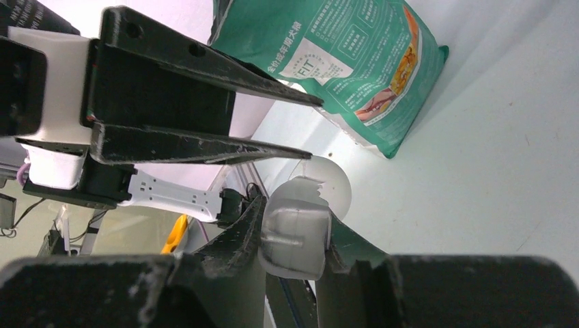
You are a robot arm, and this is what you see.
the teal bag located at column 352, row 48 horizontal offset from tool tip (millimeters; use signs: + is right) = 69
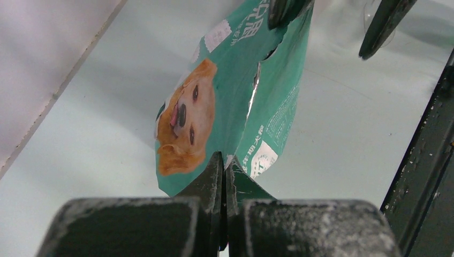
the teal bag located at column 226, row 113 horizontal offset from tool tip (millimeters; count right as positive) = 1
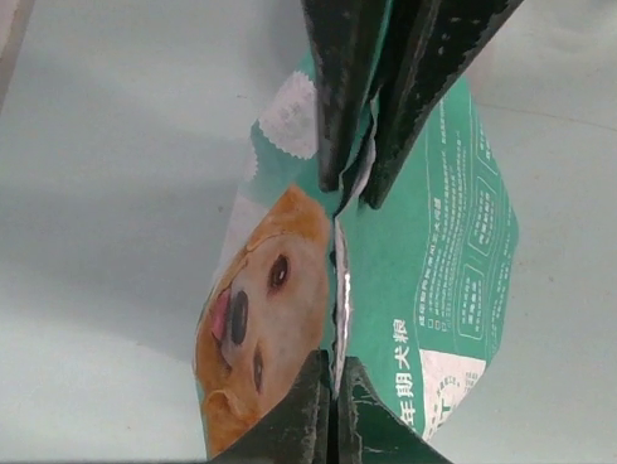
the teal bag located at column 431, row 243 horizontal offset from tool tip (millimeters; positive means right) = 35
